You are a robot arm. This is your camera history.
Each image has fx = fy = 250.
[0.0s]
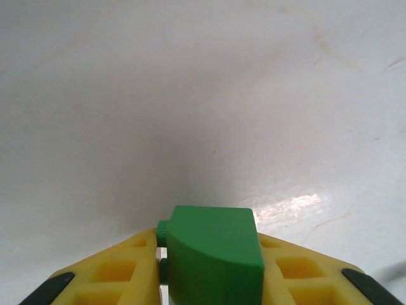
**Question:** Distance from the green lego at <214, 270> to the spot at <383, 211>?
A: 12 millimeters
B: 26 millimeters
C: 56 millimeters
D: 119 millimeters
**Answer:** D

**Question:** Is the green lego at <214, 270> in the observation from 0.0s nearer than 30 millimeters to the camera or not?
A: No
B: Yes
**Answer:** A

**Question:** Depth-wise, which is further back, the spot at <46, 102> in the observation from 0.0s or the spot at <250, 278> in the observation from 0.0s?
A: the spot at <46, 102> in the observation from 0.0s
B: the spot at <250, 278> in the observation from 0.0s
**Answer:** A

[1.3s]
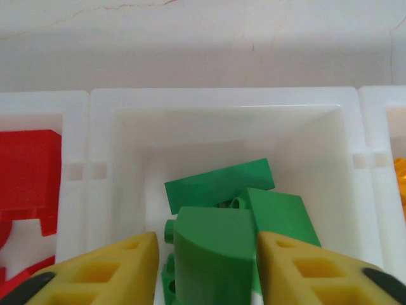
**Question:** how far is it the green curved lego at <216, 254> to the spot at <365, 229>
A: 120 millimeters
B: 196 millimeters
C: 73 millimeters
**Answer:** C

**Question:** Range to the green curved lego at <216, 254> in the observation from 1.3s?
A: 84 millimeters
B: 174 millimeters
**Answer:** A

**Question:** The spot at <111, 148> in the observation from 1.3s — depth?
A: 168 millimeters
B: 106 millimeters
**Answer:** B

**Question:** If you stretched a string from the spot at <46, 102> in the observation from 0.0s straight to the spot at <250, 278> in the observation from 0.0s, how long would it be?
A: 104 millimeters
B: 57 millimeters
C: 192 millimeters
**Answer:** A

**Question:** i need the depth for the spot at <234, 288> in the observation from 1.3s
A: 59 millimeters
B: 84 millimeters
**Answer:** B

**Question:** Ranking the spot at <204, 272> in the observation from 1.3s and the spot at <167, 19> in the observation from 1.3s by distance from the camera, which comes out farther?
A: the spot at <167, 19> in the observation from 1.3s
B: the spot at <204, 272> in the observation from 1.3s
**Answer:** A

